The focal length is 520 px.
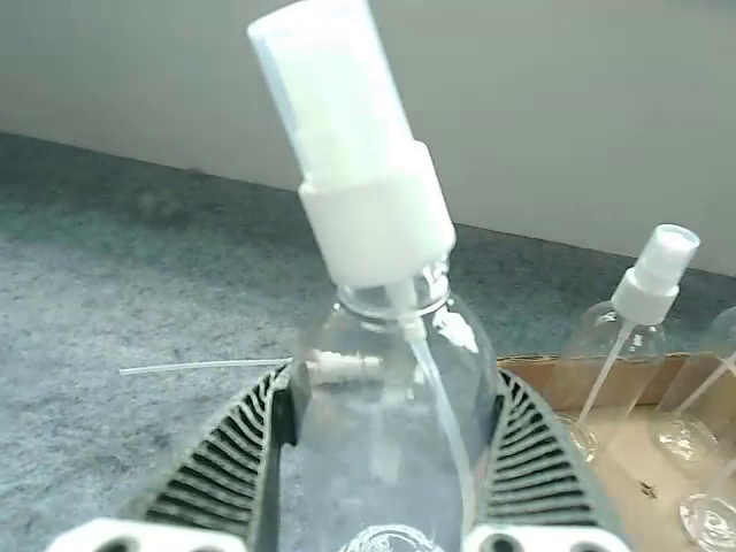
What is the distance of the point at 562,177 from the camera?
0.447 metres

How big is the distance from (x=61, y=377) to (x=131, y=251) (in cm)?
13.1

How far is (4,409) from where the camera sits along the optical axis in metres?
0.274

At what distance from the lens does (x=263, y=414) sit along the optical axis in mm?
101

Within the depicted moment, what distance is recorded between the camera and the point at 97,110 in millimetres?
504

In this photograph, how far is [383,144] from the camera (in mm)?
75

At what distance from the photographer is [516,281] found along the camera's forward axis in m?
0.422

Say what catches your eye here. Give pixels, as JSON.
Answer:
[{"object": "capped bottle", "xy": [386, 427]}]

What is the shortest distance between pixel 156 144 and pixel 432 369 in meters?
0.499

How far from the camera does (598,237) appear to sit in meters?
0.471

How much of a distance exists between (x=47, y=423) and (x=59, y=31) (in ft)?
1.225

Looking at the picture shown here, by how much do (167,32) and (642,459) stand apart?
48.0 centimetres

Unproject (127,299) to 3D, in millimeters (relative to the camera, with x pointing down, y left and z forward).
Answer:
(16, 174, 357)

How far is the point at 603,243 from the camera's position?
473 mm

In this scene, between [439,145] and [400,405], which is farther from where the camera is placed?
[439,145]

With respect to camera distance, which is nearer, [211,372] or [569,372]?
[569,372]

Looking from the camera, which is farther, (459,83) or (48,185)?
(48,185)

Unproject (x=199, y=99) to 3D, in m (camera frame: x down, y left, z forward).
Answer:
(-0.162, 0.166, 0.475)
